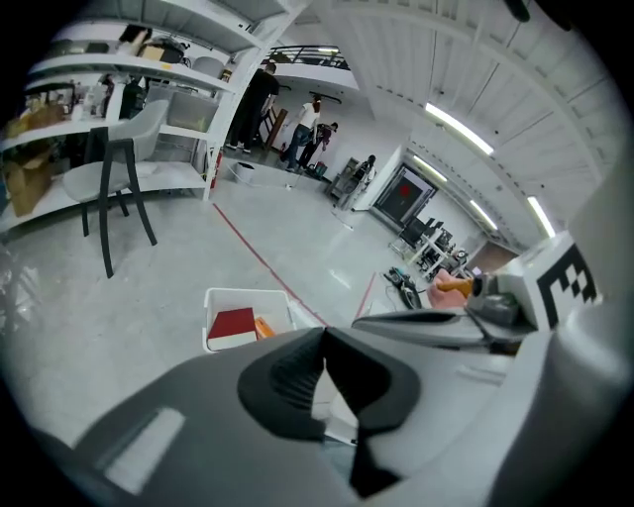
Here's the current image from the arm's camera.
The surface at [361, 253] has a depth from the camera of 2.157m.
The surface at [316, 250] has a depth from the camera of 1.579m.
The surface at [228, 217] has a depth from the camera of 1.213m.
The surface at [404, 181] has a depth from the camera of 5.653m.
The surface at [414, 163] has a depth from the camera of 4.567m.
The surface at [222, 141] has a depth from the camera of 1.211m.
